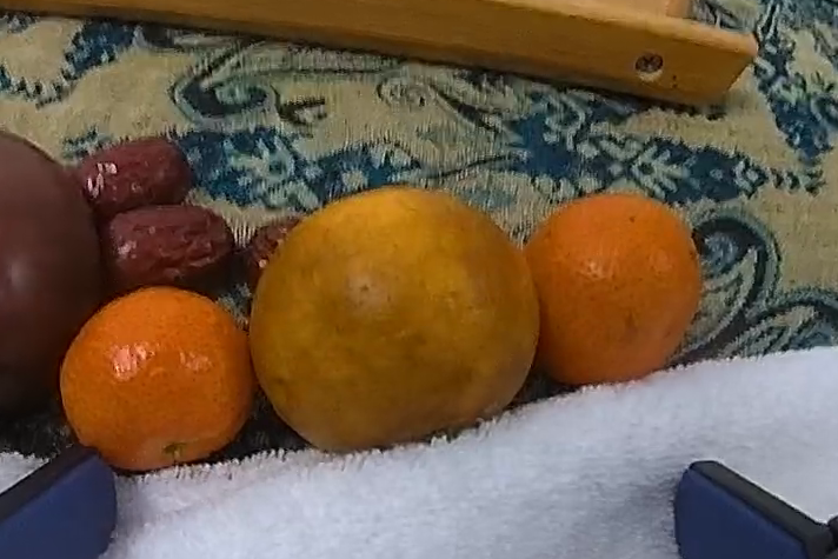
Shifting my gaze from the large yellow-orange fruit at <397, 306> to the orange at <154, 376> in this shot, do my eyes move left or right? Answer: Left.
Would a small pan to the left move the orange at <154, 376> closer to the edge of the picture? Answer: No.
